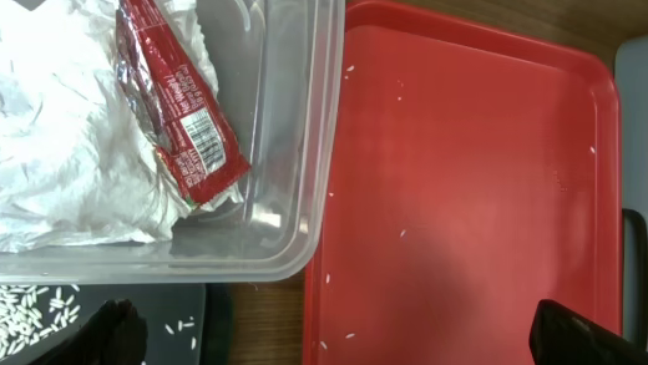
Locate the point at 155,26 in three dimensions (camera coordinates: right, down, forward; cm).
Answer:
(-8.2, -7.6, 19.9)

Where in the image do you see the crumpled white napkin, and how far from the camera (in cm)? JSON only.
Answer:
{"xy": [40, 115], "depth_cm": 17.2}

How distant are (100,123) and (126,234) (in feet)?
0.164

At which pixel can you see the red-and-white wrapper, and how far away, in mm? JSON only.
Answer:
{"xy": [176, 101], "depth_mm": 201}

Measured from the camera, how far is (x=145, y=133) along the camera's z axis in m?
0.195

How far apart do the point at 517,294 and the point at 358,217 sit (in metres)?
0.160

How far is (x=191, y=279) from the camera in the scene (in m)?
0.146

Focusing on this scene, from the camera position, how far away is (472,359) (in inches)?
12.15

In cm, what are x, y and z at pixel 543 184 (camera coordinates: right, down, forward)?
(19.0, 0.2, 34.1)

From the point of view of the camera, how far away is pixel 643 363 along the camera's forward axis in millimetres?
62

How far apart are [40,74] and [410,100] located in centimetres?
22.2

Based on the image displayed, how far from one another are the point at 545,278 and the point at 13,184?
1.201ft

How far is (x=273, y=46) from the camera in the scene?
25.7 cm

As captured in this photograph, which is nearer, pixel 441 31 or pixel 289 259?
pixel 289 259

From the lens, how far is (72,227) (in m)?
0.167

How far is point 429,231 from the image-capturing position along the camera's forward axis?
29.9 cm

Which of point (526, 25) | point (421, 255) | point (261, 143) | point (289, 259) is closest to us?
point (289, 259)

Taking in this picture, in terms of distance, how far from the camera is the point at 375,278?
0.926 ft

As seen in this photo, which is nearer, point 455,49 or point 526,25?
point 455,49
